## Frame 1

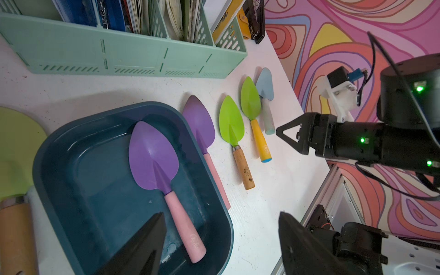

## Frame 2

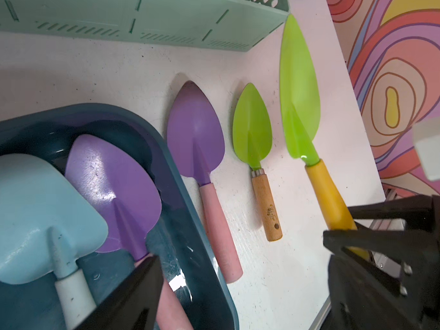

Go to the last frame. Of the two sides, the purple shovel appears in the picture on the left.
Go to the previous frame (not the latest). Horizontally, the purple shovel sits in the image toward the left.
